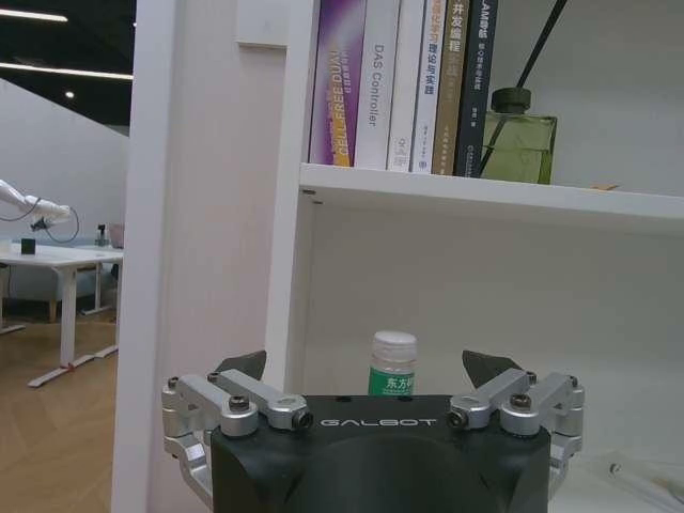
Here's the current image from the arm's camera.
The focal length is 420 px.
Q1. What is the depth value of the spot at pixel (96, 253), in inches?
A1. 126.0

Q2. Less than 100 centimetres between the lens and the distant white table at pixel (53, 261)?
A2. no

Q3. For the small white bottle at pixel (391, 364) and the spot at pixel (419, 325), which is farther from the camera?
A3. spot at pixel (419, 325)

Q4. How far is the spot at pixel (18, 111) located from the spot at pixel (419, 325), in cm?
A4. 455.1

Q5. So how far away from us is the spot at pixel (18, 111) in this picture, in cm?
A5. 372.6

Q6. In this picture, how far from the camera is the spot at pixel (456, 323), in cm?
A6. 58.7

